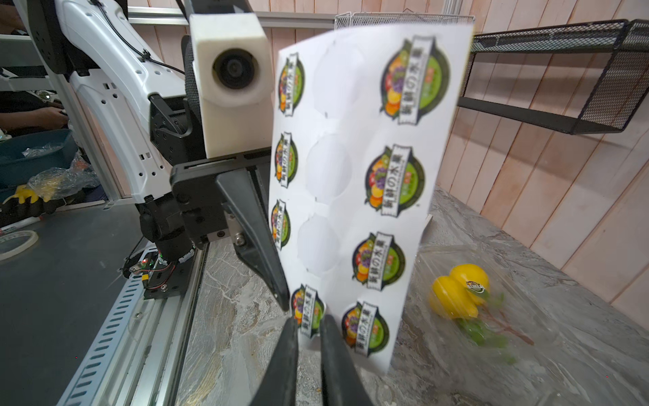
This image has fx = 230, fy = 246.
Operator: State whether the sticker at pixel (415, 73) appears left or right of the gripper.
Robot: right
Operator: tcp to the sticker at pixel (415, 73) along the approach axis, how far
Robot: about 0.6 cm
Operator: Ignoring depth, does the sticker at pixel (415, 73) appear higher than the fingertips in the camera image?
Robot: yes
